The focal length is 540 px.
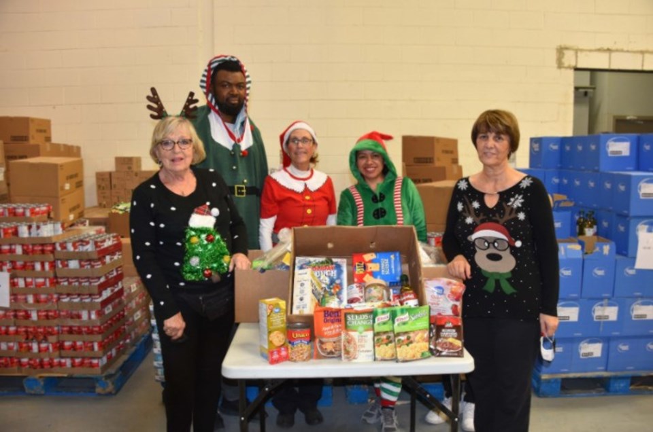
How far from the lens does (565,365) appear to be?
131 inches

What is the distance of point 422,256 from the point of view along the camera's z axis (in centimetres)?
223

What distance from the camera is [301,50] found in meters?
5.20

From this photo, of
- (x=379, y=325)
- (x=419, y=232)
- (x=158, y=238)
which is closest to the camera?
(x=379, y=325)

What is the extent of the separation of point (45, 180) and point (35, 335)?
1.23 metres

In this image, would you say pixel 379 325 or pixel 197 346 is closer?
pixel 379 325

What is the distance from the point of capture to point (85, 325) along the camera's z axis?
3.35 meters

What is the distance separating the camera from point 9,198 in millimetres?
4441

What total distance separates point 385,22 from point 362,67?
475mm

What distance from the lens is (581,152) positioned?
369 cm

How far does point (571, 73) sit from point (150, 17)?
13.6 ft

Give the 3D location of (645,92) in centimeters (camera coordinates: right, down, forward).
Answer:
(372, -145, 635)

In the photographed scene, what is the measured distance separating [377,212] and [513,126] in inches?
37.3

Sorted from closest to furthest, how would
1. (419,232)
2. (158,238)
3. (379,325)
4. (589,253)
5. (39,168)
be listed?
1. (379,325)
2. (158,238)
3. (419,232)
4. (589,253)
5. (39,168)

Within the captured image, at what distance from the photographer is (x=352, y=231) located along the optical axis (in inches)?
84.4

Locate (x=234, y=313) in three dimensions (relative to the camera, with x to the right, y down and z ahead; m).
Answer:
(-0.39, 0.41, 2.29)

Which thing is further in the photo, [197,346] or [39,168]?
[39,168]

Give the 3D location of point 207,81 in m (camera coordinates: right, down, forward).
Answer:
(-0.64, -0.72, 2.91)

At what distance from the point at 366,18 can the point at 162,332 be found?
3.98m

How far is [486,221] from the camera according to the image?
2045 millimetres

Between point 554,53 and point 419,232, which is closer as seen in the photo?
point 419,232

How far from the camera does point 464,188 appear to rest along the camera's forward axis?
2.13 metres

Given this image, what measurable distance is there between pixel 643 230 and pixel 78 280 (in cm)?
342
